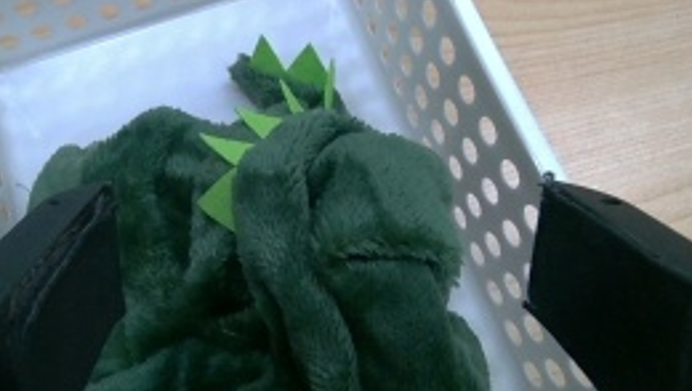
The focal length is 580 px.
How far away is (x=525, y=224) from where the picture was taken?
17.1 cm

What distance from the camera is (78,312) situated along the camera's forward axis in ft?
0.252

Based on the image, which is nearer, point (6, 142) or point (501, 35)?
point (6, 142)

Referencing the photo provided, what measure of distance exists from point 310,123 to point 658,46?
18.7cm

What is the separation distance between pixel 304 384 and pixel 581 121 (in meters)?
0.172

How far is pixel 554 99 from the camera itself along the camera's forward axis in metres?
0.249

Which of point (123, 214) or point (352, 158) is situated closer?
point (352, 158)

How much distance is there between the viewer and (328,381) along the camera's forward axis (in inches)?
4.84

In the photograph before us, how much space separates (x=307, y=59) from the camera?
20.3cm

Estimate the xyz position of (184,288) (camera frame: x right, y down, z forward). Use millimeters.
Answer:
(-42, 24, 146)

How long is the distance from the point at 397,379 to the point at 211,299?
53 mm

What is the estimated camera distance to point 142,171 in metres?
0.164

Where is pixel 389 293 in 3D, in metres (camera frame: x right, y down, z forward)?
(0.009, 0.021, 0.126)

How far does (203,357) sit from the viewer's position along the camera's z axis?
0.547 ft

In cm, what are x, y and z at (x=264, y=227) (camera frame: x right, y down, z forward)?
(-1.8, 0.7, 12.7)

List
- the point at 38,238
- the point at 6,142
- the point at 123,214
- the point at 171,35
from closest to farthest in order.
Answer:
1. the point at 38,238
2. the point at 123,214
3. the point at 6,142
4. the point at 171,35

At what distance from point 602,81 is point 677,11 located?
0.164 feet

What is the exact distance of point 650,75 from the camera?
25.6cm

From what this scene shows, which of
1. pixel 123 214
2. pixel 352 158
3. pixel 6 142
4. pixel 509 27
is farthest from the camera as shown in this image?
pixel 509 27

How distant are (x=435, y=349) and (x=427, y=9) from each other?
10.8 centimetres

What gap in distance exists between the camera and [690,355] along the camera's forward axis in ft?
0.244

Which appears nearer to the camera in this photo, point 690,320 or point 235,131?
point 690,320

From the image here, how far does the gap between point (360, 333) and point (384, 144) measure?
0.045 meters
